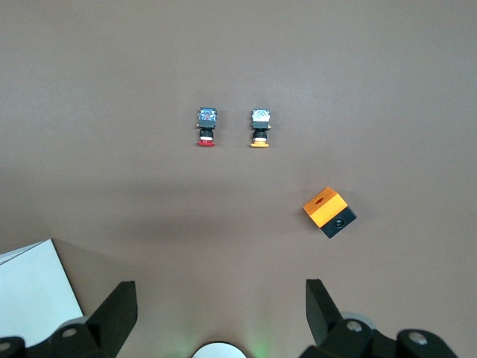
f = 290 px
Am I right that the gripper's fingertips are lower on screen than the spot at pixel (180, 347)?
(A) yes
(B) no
B
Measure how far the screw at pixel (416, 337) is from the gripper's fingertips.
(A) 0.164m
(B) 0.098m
B
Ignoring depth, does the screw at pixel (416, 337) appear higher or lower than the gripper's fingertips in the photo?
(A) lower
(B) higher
A
